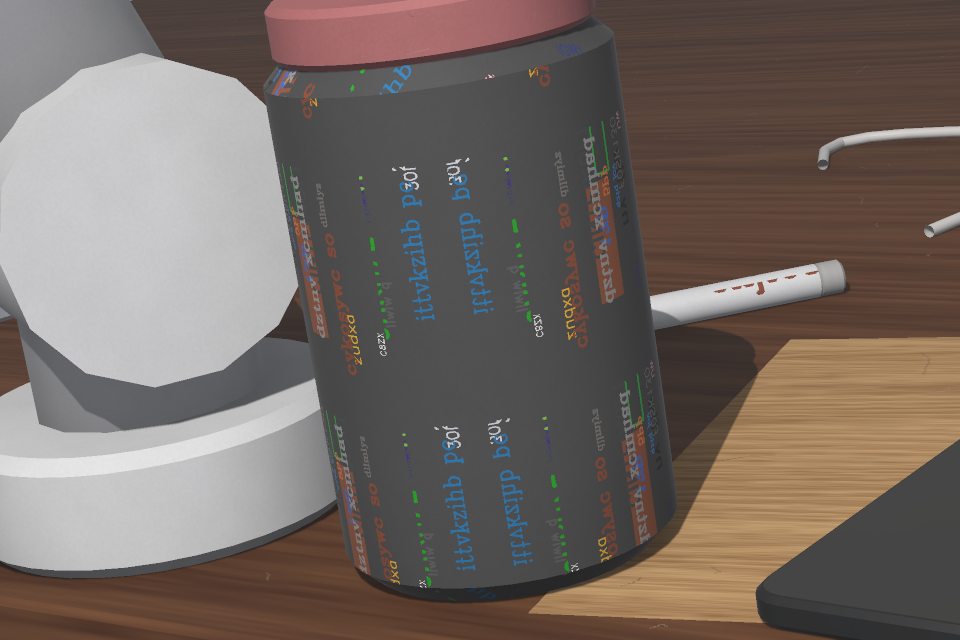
the spot at (930, 513) ↔ the jar @ (472, 289) distance (meters): 0.12
spatial distance the marker @ (747, 294) to the spot at (144, 422) (meters): 0.23
3D dist the spot at (801, 17) to the spot at (62, 33) (meters): 0.84
depth at the jar @ (472, 289) (meters): 0.53
viewer distance to the spot at (930, 513) (meters): 0.54
more distant: the spot at (61, 136) or the marker @ (747, 294): marker @ (747, 294)
camera-to-spot at (62, 33) distance (meters): 0.59
